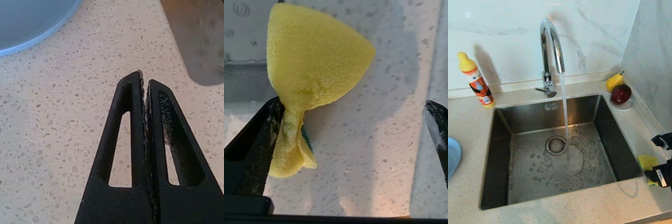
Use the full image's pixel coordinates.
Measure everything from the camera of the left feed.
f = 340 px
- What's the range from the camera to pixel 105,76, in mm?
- 320 millimetres.
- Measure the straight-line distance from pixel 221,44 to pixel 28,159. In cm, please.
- 44.4 centimetres.
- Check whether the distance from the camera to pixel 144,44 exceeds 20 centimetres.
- Yes.
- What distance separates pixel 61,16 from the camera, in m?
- 0.320 metres.
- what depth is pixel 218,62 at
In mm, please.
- 593 millimetres.
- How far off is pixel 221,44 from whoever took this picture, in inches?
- 24.0 inches.
